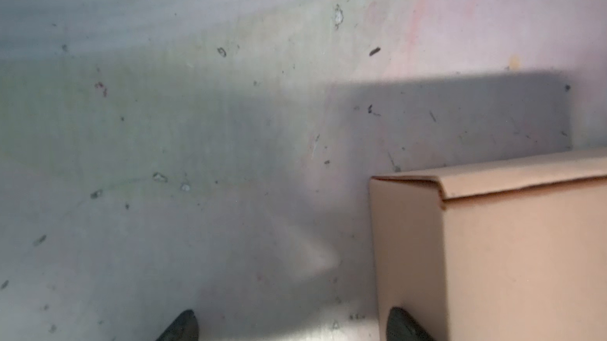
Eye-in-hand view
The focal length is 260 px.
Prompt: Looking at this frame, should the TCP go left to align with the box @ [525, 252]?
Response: No

